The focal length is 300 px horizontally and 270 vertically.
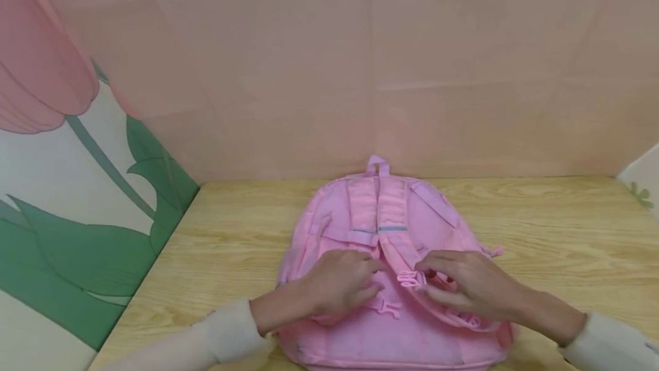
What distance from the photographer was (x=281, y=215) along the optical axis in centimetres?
70.3

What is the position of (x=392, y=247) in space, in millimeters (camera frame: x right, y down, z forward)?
(109, 120, 529)

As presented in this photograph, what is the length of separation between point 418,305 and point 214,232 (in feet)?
1.52

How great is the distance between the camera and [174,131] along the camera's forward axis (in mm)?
658

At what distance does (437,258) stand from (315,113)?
38.0 cm

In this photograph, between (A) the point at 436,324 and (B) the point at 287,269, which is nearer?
(A) the point at 436,324

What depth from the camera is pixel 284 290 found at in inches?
15.03

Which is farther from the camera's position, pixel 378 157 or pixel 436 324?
pixel 378 157

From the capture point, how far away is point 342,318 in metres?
0.46

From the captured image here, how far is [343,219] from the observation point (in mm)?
616

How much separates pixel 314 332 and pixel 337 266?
5.34 inches

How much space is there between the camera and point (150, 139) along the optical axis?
64.5 cm

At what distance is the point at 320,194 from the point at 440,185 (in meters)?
0.29

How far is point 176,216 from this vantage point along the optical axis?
0.73m

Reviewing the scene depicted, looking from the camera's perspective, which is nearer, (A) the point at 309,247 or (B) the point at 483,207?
(A) the point at 309,247

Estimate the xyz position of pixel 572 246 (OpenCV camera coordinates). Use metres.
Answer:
(0.439, 0.121, 0.572)

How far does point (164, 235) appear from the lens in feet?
2.24

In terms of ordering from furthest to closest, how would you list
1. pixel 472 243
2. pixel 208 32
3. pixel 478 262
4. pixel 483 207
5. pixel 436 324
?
pixel 483 207 > pixel 472 243 > pixel 208 32 > pixel 436 324 > pixel 478 262

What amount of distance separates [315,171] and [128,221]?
1.46 meters

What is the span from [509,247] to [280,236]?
45.2 centimetres

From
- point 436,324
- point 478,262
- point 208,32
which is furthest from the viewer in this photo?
point 208,32

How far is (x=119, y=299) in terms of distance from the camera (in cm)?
55.6

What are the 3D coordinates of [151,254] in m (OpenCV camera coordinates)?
(-0.398, 0.172, 0.645)
